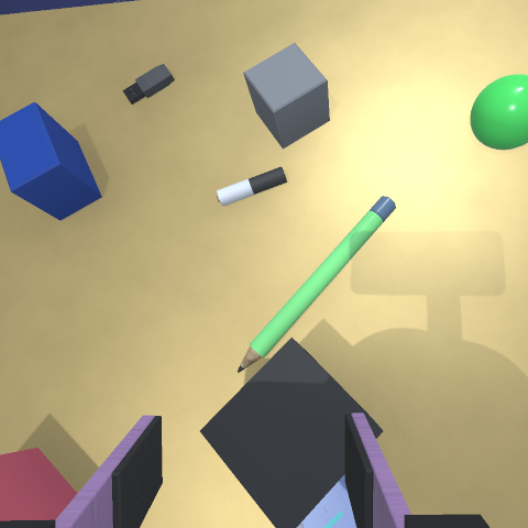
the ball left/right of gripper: right
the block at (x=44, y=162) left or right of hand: left
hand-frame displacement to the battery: left 11 millimetres / up 102 millimetres / forward 118 millimetres
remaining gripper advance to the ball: 80 millimetres
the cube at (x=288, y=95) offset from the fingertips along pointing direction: 104 millimetres
